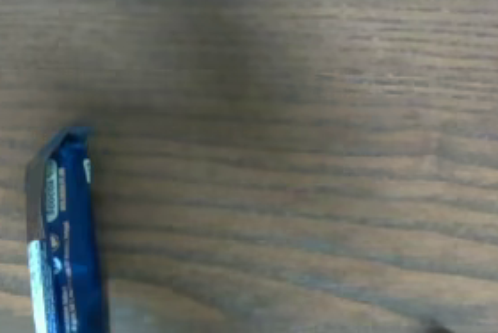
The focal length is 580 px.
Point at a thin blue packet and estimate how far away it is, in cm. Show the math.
Location: (68, 289)
Edge pixels: (34, 311), (105, 303)
Size in pixels = √((105 − 34)² + (311 − 303)²) = 71 px
Real size ≈ 2.7 cm
Depth = focal length × real size / size in pixels = 580 × 2.7 / 71 = 22.1 cm
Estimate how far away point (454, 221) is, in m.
0.242
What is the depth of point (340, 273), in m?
0.238
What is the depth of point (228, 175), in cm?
25.0
